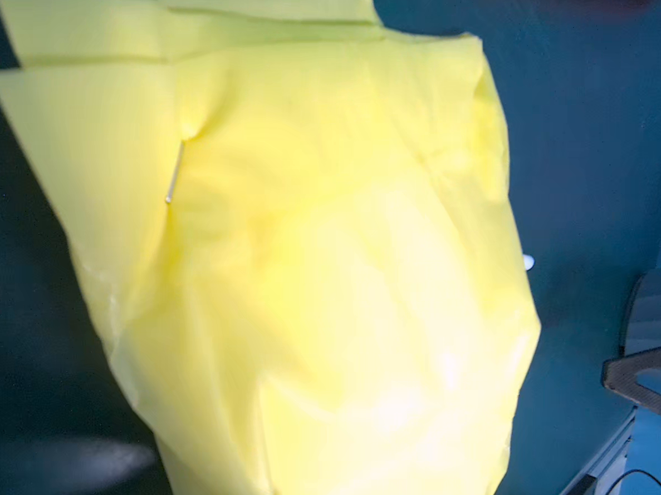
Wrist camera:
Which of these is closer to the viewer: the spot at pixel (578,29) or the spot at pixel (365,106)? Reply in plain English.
Looking at the spot at pixel (578,29) and the spot at pixel (365,106), what sits nearer the lens is the spot at pixel (365,106).
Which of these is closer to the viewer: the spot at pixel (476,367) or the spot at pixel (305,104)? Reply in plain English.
Looking at the spot at pixel (476,367) and the spot at pixel (305,104), what sits nearer the lens is the spot at pixel (305,104).
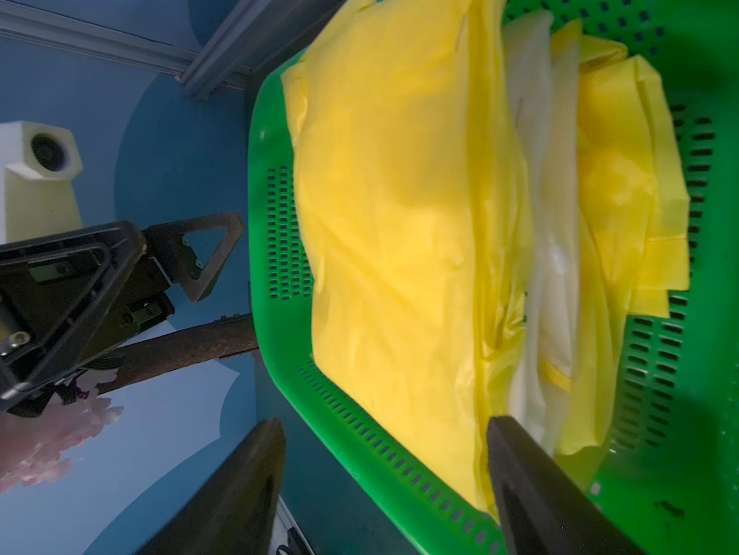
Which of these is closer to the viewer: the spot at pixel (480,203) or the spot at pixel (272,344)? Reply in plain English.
Looking at the spot at pixel (480,203) and the spot at pixel (272,344), what sits nearer the lens is the spot at pixel (480,203).
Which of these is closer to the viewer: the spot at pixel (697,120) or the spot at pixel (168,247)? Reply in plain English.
Looking at the spot at pixel (697,120) and the spot at pixel (168,247), what sits nearer the lens is the spot at pixel (697,120).
